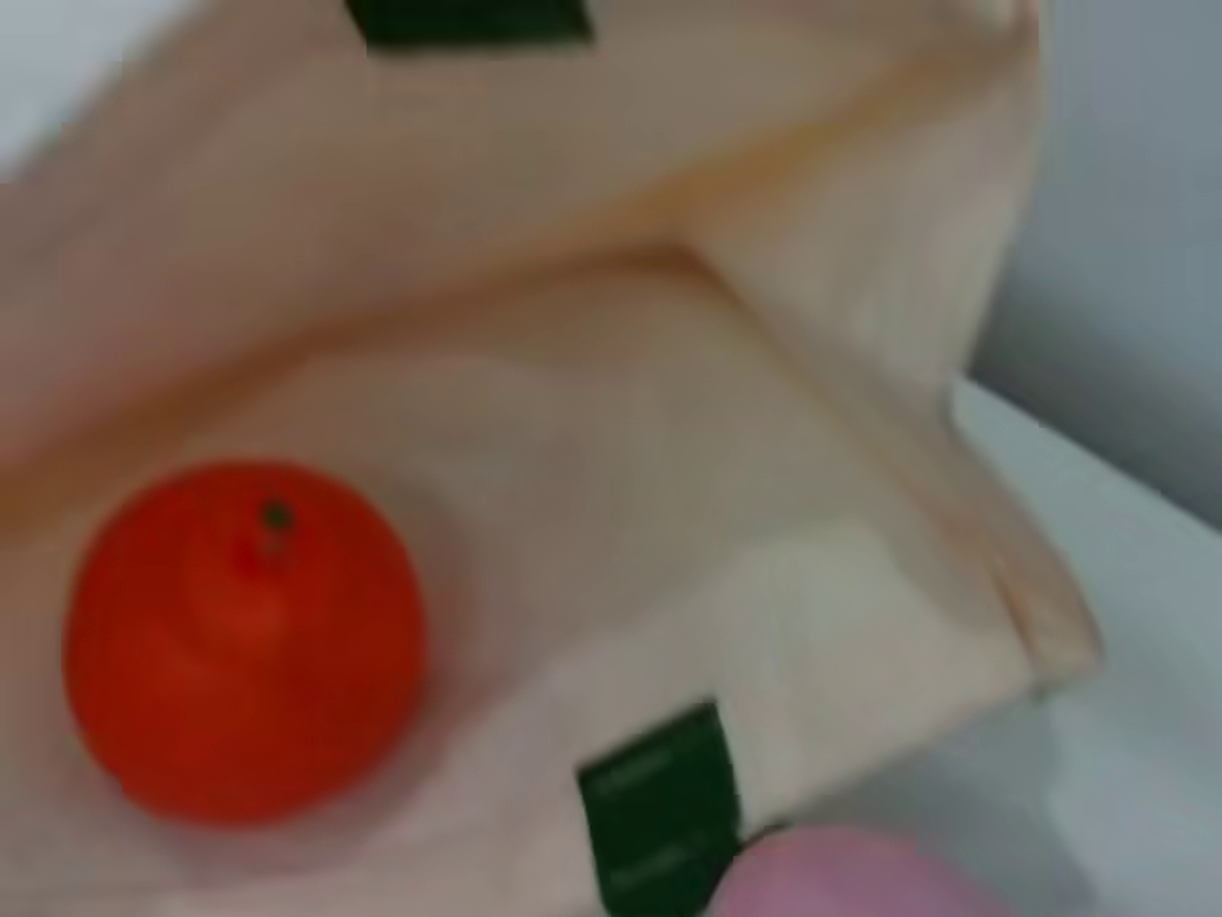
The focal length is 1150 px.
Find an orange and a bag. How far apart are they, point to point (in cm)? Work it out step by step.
Orange: at (249, 654), depth: about 23.4 cm
Bag: at (621, 304), depth: about 32.9 cm
Gap across the image: about 11.2 cm
Depth gap = 32.9 - 23.4 = 9.5 cm
Distance = sqrt(gap across the image^2 + depth gap^2) = sqrt(11.2^2 + 9.5^2) = 14.7 cm
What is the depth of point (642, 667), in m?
0.272
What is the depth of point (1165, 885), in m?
0.275
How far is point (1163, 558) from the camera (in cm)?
32.9
